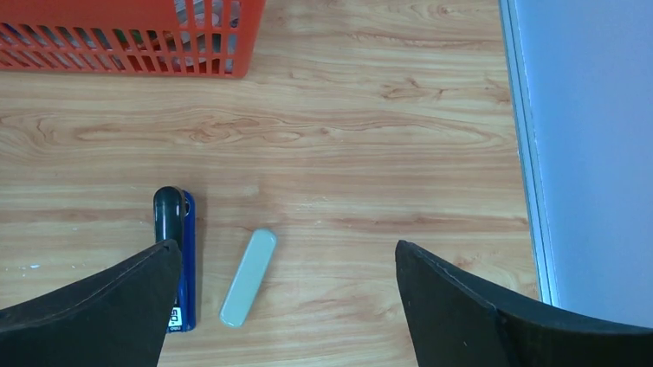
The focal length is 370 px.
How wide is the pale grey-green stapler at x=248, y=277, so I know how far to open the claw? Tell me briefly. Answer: Around 0.028 m, I'd say.
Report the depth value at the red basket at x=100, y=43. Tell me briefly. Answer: 0.354 m from the camera.
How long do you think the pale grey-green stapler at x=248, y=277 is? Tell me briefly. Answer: It comes to about 0.103 m.
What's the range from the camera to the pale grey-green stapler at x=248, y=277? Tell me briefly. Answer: The camera is 0.371 m from the pale grey-green stapler at x=248, y=277.
